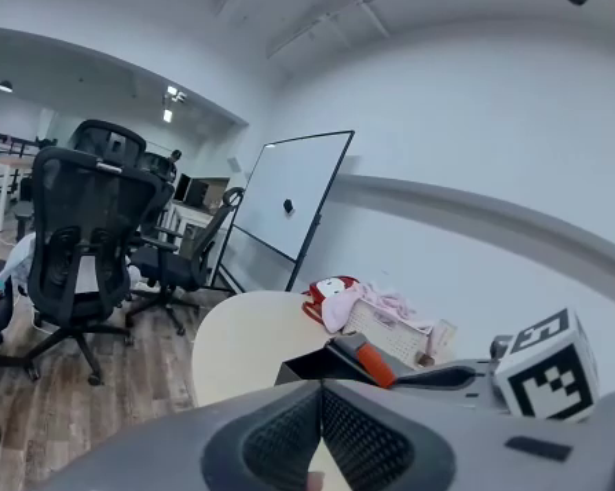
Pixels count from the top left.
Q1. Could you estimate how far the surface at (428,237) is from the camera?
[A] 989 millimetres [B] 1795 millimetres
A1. [A]

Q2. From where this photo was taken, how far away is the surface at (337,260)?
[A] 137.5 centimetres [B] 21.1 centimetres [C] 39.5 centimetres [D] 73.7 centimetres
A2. [A]

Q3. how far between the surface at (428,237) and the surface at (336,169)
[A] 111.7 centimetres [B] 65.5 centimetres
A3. [B]

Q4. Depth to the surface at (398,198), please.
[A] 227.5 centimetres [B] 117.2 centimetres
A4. [B]

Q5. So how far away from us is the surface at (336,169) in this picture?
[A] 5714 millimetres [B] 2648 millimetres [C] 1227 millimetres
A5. [C]

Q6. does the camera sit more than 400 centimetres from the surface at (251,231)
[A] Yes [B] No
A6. [B]

